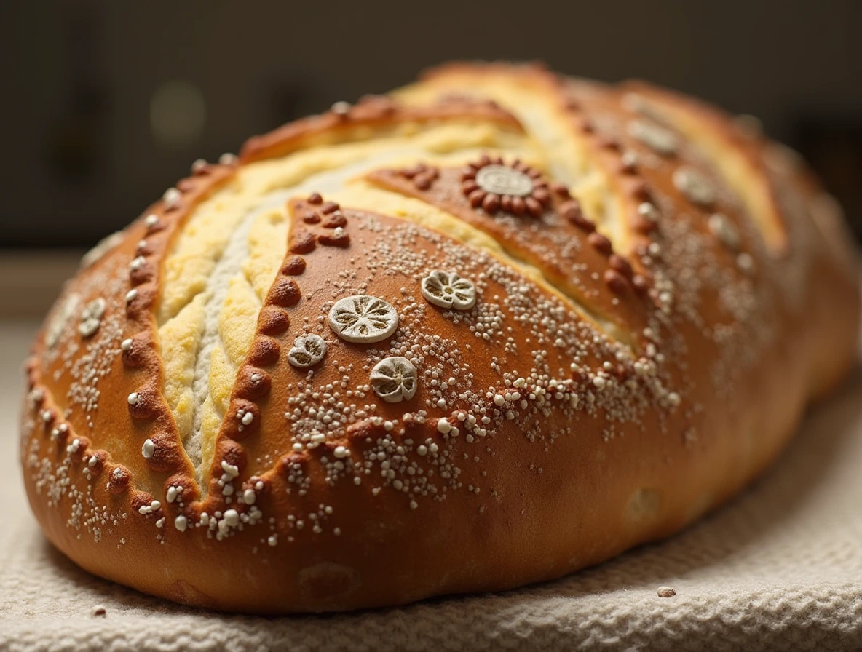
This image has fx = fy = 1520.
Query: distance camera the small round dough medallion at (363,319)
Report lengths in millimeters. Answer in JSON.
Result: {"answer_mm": 490}
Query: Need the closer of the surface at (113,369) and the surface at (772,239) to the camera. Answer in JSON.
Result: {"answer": "surface at (113,369)"}
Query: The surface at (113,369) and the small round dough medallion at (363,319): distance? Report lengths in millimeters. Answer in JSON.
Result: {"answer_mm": 85}
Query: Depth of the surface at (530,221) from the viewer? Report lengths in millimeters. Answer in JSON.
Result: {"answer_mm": 541}
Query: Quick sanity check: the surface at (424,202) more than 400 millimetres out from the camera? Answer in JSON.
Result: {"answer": true}
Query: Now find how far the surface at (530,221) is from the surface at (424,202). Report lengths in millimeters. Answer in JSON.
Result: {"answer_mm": 38}
